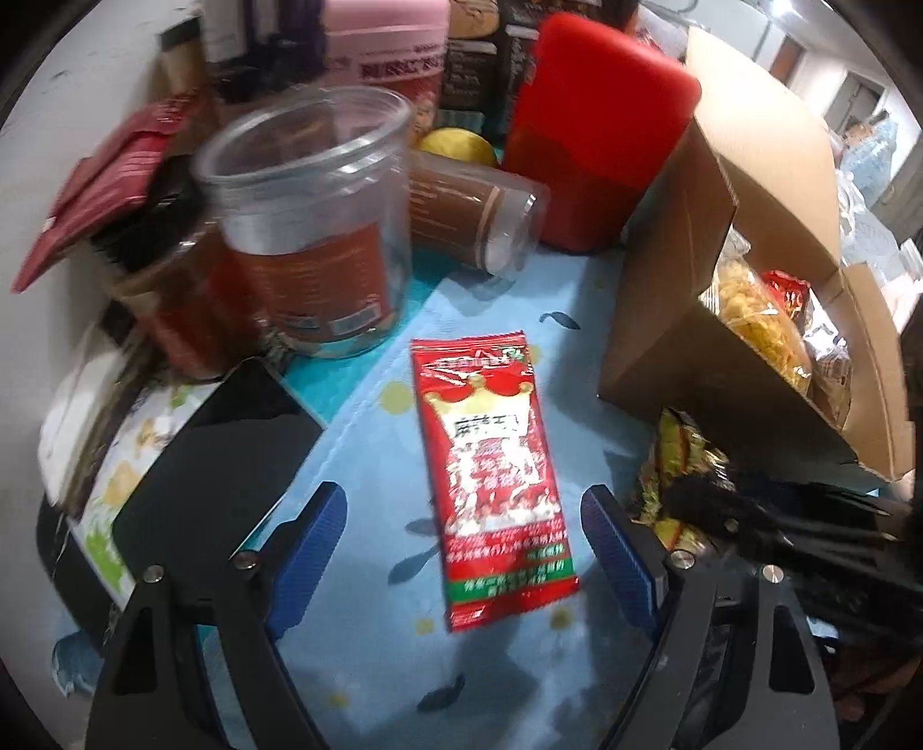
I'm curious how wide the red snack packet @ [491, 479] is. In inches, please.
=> 2.2 inches
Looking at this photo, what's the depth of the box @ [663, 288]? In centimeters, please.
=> 13.6 centimeters
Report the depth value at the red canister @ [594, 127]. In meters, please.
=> 0.139 meters
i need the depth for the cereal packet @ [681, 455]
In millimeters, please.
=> 133 millimeters
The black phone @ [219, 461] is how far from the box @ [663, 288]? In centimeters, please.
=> 22.1 centimeters
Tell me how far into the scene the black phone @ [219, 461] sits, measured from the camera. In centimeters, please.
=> 13.8 centimeters
